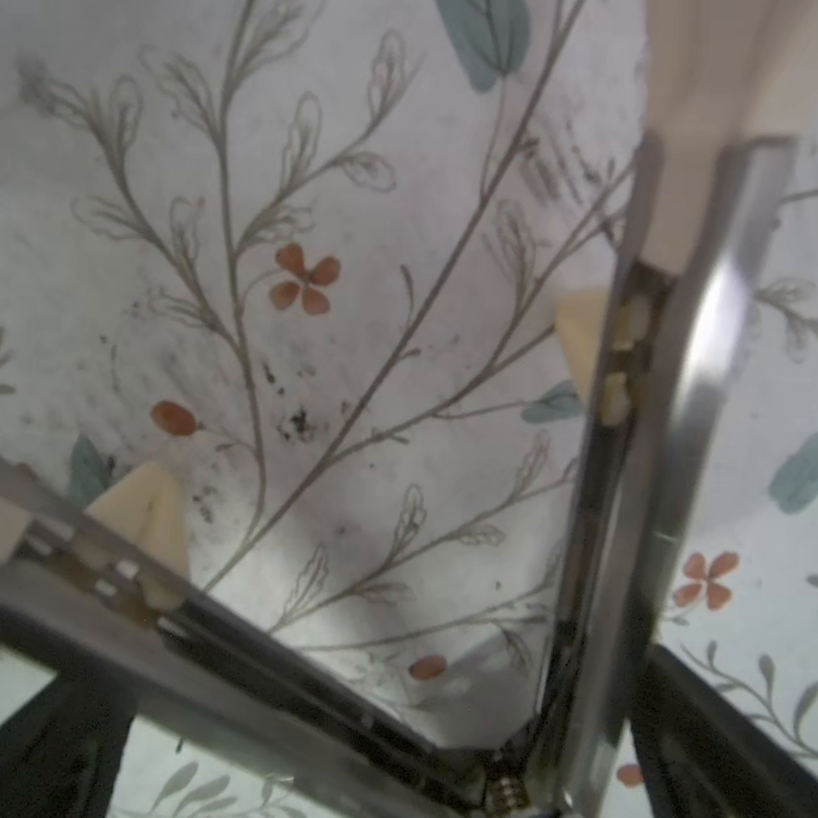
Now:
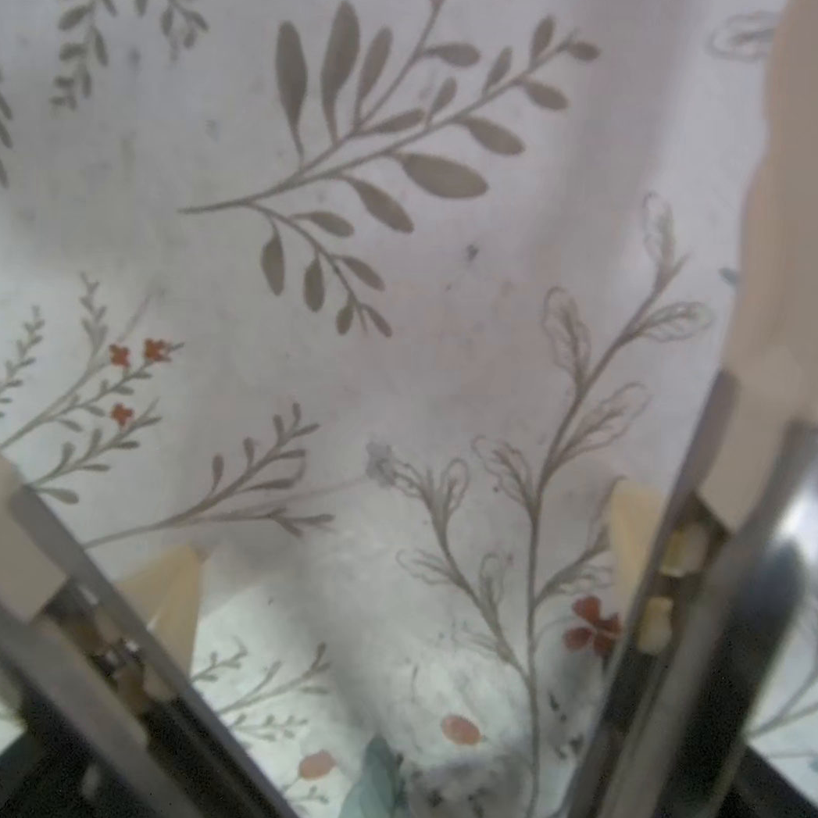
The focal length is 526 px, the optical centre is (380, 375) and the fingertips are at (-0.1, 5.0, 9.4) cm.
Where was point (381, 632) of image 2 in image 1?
[67, 306]
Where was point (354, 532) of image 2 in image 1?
[15, 180]
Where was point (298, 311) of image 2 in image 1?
out of view
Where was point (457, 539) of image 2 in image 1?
[138, 180]
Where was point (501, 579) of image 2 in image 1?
[194, 228]
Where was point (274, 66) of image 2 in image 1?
out of view
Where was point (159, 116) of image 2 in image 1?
out of view
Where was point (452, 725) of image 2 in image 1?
[164, 414]
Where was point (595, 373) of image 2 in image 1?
out of view
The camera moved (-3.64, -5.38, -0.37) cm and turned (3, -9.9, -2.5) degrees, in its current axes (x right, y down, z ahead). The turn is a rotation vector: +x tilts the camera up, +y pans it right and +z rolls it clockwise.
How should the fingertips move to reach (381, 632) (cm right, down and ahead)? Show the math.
Match in image 1: (67, 306)
Lens distortion: small
With the camera's turn undone = (67, 306) rotated by (-3, 9.9, 2.5) degrees = (183, 328)
Shift in y = 328 − 632 = -304 px
Pixels from centre = 328 − 375 = -47 px
Depth = (focal length × move down − pixels from centre × move ahead) / shift = (526 × (-5.38) − (-47) × (-0.37)) / (-304) = (-2829.88 − 17.39) / (-304) = -2847.27 / (-304) = 9.4 cm
Right of the camera ≈ 0.0 cm
Down from the camera ≈ 4.3 cm
From the fingertips = (right, down, depth) − fingertips = (0.0, 4.3, 9.4) − (-0.1, 5.0, 9.4) = (0.1, -0.7, 0.0) cm
Between the fingers? yes
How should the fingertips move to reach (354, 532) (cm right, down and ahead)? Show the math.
Match in image 1: (15, 180)
Lens distortion: small
With the camera's turn undone = (15, 180) rotated by (-3, 9.9, 2.5) degrees = (148, 215)
Shift in y = 215 − 532 = -317 px
Pixels from centre = 215 − 375 = -160 px
Depth = (focal length × move down − pixels from centre × move ahead) / shift = (526 × (-5.38) − (-160) × (-0.37)) / (-317) = (-2829.88 − 59.2) / (-317) = -2889.08 / (-317) = 9.1 cm
Right of the camera = (x − centre x) × depth / focal length = (354 − 380) × 9.1 / 526 = -0.4 cm
Down from the camera = (y − centre y) × depth / focal length = (532 − 375) × 9.1 / 526 = 2.7 cm
From the fingertips = (right, down, depth) − fingertips = (-0.4, 2.7, 9.1) − (-0.1, 5.0, 9.4) = (-0.3, -2.3, -0.3) cm
Between the fingers? no
